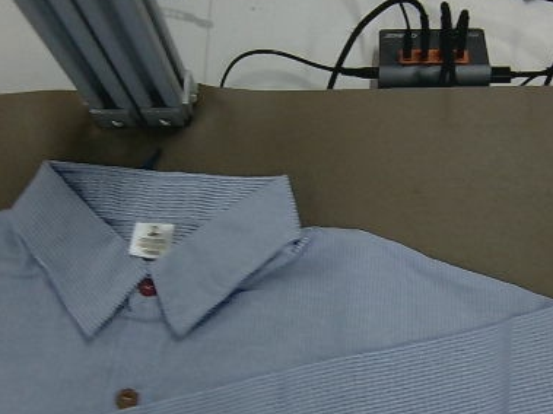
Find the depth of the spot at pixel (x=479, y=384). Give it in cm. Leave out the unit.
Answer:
39.4
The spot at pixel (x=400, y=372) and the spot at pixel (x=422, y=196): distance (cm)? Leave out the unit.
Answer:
11.8
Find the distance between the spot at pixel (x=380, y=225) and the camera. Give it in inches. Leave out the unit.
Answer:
17.3
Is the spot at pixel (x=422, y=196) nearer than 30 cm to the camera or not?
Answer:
no
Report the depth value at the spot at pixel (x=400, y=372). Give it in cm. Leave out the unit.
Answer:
40.2
